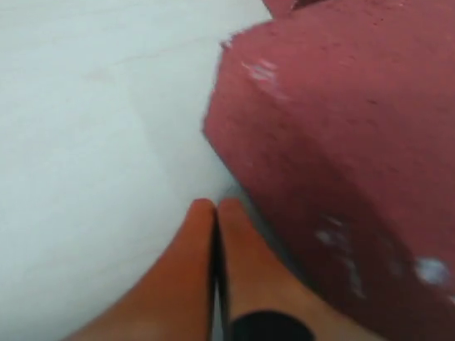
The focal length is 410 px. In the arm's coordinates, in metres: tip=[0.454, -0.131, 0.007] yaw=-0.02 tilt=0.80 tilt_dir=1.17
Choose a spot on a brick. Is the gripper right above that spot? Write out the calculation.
Brick: pixel (342, 117)
Spot straight below the gripper: (194, 238)
Error right in the picture ~ 0.017 m
Error up in the picture ~ 0.023 m
Picture right, in the arm's axes = (cos(yaw), sin(yaw)) = (cos(-0.02), sin(-0.02)) = (1.000, -0.020)
Picture up, in the arm's axes = (-sin(yaw), cos(yaw)) = (0.020, 1.000)
Move = error right * picture right + error up * picture up = 0.017 * (1.000, -0.020) + 0.023 * (0.020, 1.000) = (0.017, 0.023) m
New position = tip + move = (0.454, -0.131) + (0.017, 0.023) = (0.471, -0.108) m
Distance to move = sqrt(0.017**2 + 0.023**2) = 0.029 m
Lined up (within 0.02 m)? 0.029 >= 0.02, so no
